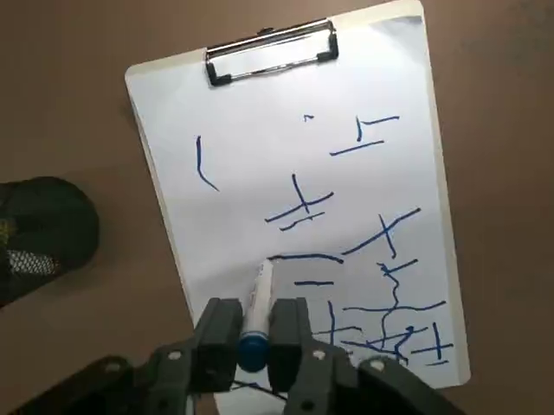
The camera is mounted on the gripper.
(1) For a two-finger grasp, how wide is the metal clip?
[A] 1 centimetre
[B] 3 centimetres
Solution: [B] 3 centimetres
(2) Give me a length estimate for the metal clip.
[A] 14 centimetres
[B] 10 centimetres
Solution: [B] 10 centimetres
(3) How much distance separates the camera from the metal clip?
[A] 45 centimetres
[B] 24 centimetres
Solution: [B] 24 centimetres
